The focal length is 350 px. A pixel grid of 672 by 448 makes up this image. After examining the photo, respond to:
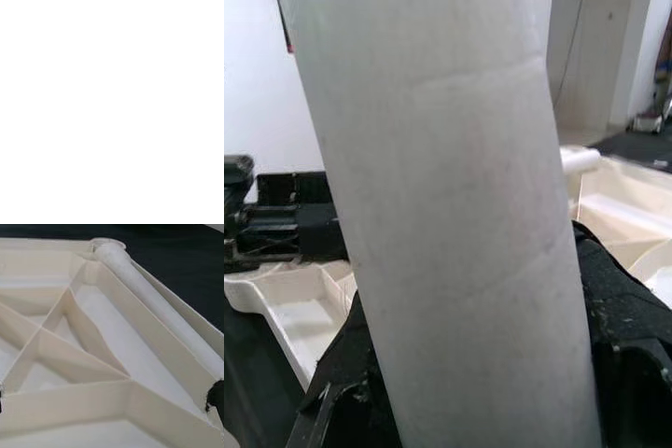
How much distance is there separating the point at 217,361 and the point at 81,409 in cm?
12.8

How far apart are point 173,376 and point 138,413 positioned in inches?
2.34

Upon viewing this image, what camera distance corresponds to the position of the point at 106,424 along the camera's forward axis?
0.851 ft

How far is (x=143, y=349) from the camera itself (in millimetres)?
345

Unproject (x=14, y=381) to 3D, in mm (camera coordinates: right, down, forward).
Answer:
(-75, 35, 266)

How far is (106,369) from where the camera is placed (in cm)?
29.3

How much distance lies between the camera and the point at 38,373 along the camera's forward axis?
0.291m

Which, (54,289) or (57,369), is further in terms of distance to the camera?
(54,289)

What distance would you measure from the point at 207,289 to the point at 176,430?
0.325 meters

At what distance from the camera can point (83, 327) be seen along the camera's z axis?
14.26 inches

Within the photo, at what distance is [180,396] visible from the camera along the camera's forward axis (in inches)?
11.45

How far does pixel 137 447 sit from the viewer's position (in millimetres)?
247

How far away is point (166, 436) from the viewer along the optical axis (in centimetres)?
25.9

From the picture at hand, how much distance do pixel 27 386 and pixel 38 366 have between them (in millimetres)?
27

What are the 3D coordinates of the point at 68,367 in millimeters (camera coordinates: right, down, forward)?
(-38, 27, 303)

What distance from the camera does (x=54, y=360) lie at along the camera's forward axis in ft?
1.006

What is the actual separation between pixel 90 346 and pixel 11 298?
10.6 cm

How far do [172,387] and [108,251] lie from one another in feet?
0.887

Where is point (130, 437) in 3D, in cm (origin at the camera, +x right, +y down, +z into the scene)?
(1.3, 7.3, 25.4)
